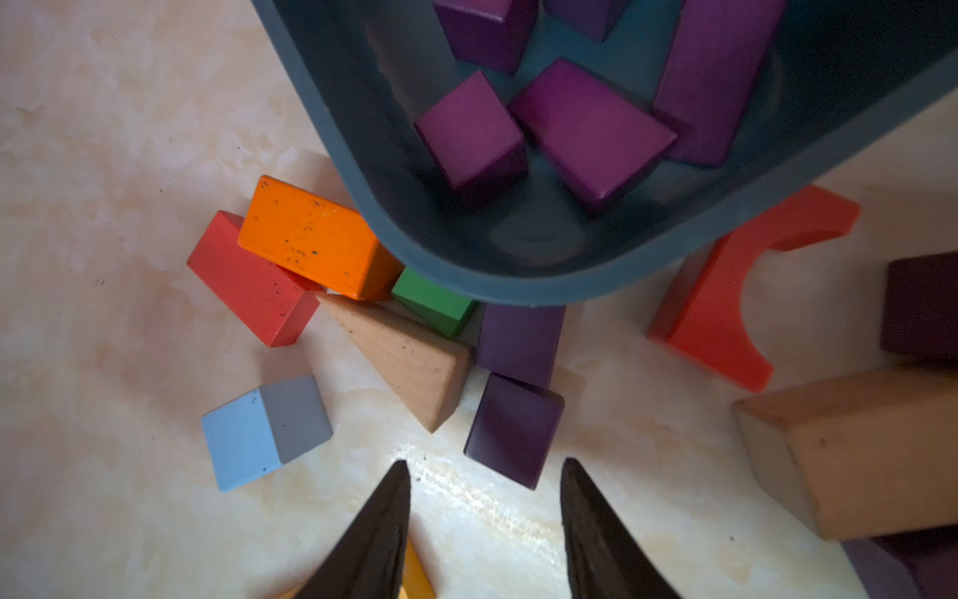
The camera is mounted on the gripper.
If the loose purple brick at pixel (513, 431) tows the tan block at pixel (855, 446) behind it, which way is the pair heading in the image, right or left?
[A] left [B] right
A

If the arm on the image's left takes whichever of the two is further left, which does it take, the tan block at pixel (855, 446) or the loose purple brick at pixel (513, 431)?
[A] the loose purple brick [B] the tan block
A

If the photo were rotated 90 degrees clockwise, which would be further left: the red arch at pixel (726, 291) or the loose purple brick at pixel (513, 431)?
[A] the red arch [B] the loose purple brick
B

